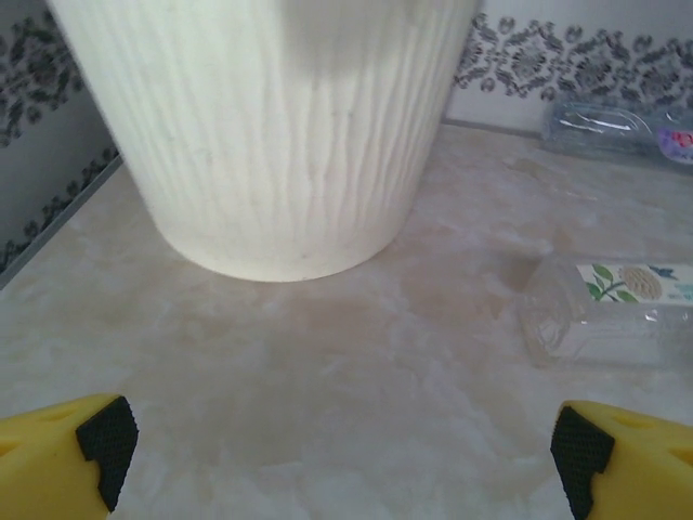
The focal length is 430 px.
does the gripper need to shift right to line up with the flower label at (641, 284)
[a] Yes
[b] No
[a] Yes
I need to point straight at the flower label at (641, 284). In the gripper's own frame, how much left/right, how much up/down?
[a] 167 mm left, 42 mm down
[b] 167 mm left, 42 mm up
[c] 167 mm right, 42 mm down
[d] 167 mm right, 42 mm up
[c] 167 mm right, 42 mm down
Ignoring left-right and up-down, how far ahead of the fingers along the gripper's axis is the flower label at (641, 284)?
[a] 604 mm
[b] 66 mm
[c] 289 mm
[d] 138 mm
[d] 138 mm
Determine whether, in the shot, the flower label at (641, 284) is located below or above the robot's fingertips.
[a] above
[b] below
[a] above
